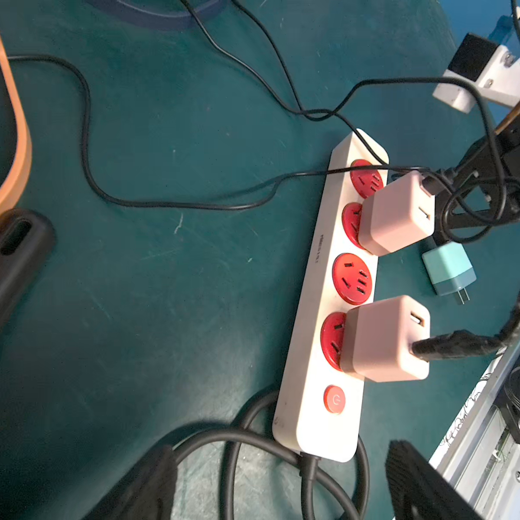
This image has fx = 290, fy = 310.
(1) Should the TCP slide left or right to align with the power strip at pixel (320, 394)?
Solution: right
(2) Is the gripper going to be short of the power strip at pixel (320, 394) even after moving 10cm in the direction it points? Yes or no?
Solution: no
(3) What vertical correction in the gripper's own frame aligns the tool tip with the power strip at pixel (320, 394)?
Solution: 4.9cm down
